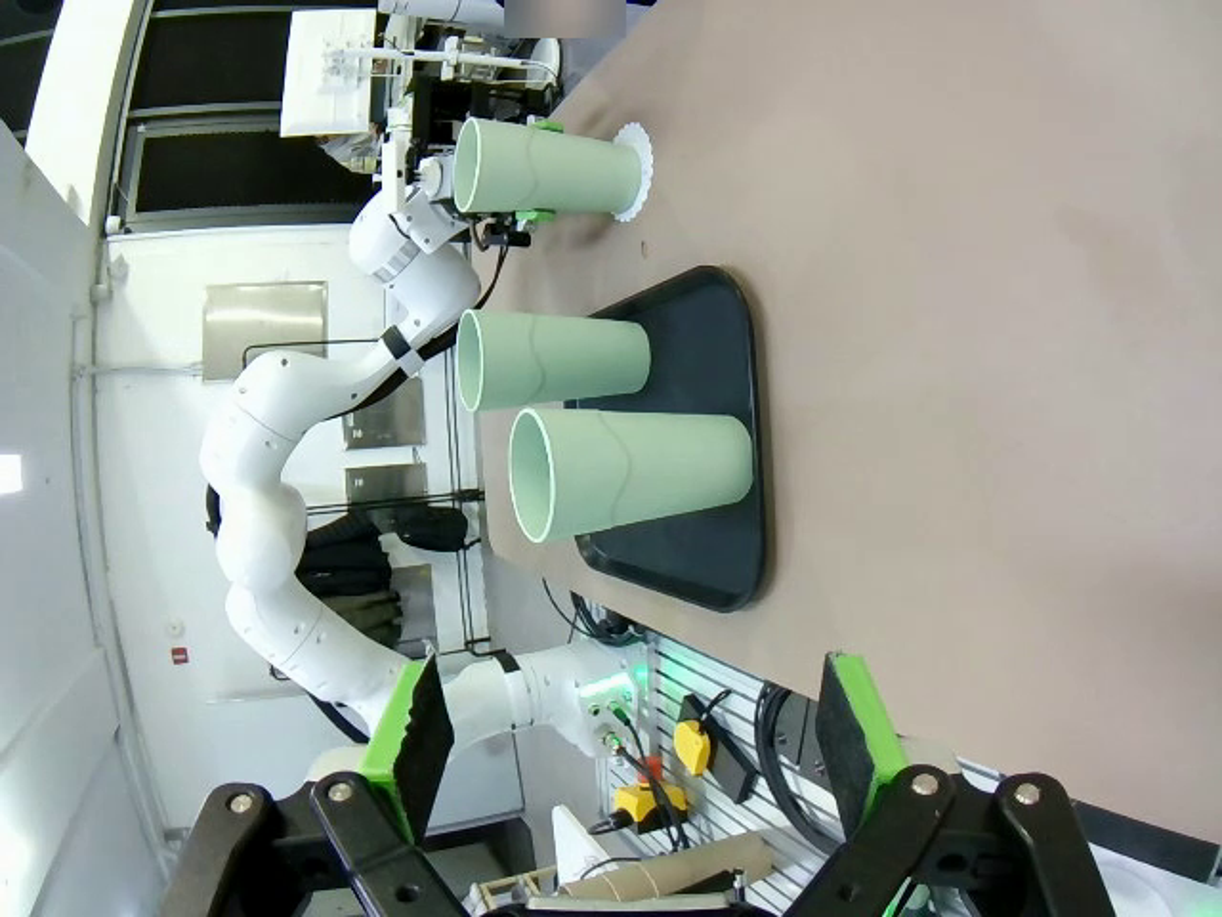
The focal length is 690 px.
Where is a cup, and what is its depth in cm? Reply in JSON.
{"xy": [587, 469], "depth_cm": 41.6}
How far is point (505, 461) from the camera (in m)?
1.044
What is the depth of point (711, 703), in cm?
80.2
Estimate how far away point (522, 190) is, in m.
0.558
